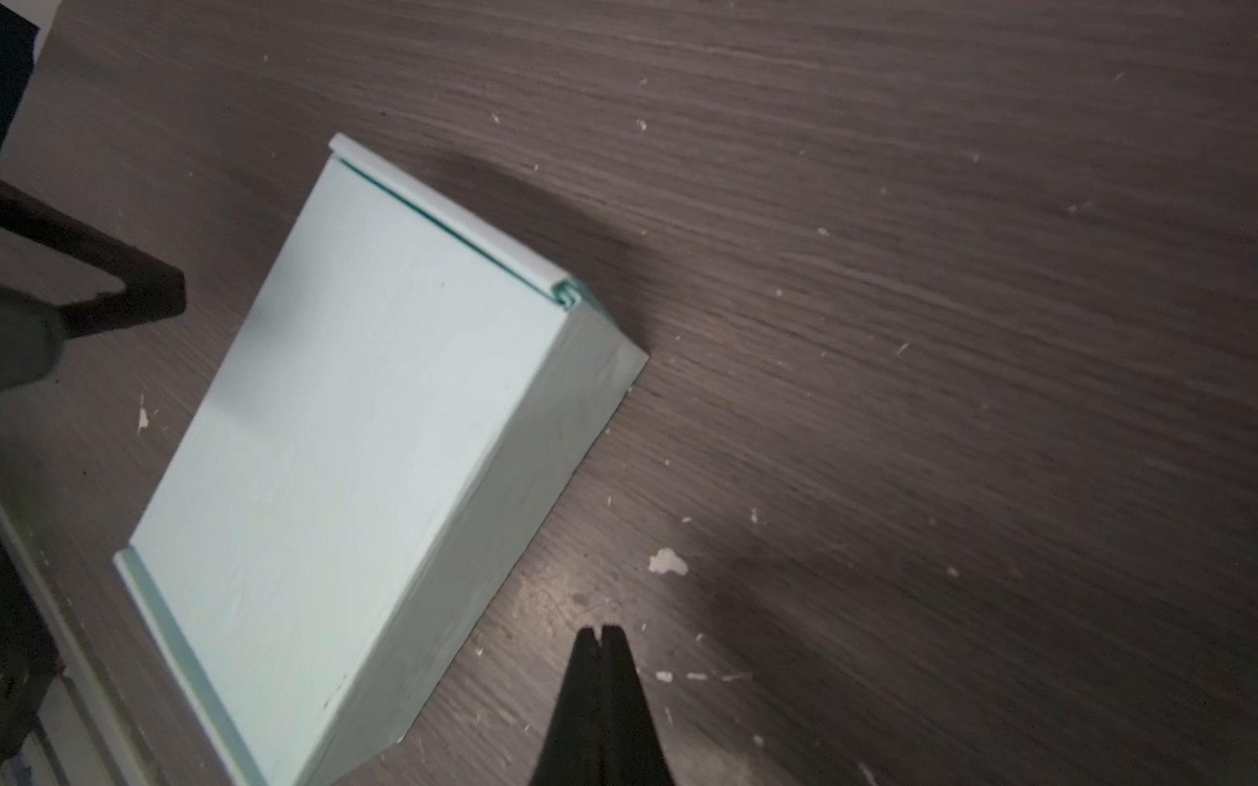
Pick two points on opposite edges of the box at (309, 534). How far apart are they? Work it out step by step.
Physical span: about 15.2 cm
Opposite edges: (196, 714), (500, 232)
Span in pixels = sqrt((500 - 196)^2 + (714 - 232)^2) = 570 px
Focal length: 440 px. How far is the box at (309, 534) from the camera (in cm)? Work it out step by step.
Depth = focal length * physical span / span in pixels = 440 * 15.2 / 570 = 11.7 cm
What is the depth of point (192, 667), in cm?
13.0
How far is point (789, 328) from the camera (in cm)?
12.3
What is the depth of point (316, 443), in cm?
12.4
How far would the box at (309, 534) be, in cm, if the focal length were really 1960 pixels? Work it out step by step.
Depth = focal length * physical span / span in pixels = 1960 * 15.2 / 570 = 52.3 cm
